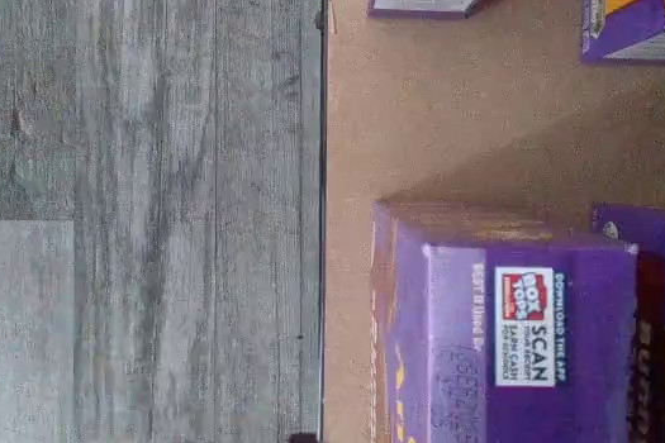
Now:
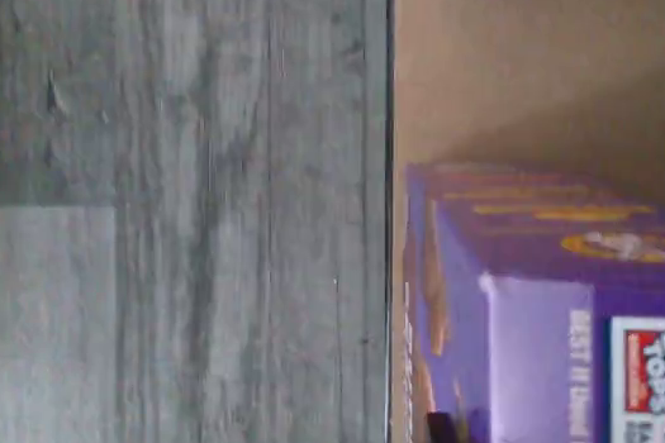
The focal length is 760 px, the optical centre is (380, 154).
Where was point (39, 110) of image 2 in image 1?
[4, 134]
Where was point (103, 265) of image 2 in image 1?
[62, 272]
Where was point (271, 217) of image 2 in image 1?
[217, 228]
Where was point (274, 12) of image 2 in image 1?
[221, 48]
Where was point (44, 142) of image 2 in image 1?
[9, 162]
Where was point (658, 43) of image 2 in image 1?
[541, 83]
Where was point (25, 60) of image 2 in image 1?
out of view
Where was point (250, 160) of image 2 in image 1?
[198, 178]
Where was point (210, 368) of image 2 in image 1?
[161, 363]
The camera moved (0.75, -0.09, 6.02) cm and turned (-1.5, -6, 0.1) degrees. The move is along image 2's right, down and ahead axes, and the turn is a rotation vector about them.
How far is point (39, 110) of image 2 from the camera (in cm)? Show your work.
Match in image 1: (4, 134)
Lens distortion: small
Corrected for the turn = (4, 134) rotated by (1.5, 6, -0.1) degrees = (98, 116)
Disparity in x = 98 − 39 = 59 px
Pixels from centre = 98 − 380 = -282 px
Depth = (focal length × move right − pixels from centre × move ahead) / disparity = (760 × 0.75 − (-282) × 6.02) / 59 = (570 − (-1697.64)) / 59 = 2267.64 / 59 = 38.4 cm
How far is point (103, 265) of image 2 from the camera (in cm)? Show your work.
Match in image 1: (62, 272)
Lens distortion: small
Corrected for the turn = (62, 272) rotated by (1.5, 6, -0.1) degrees = (153, 248)
Disparity in x = 153 − 103 = 50 px
Pixels from centre = 153 − 380 = -227 px
Depth = (focal length × move right − pixels from centre × move ahead) / disparity = (760 × 0.75 − (-227) × 6.02) / 50 = (570 − (-1366.54)) / 50 = 1936.54 / 50 = 38.7 cm
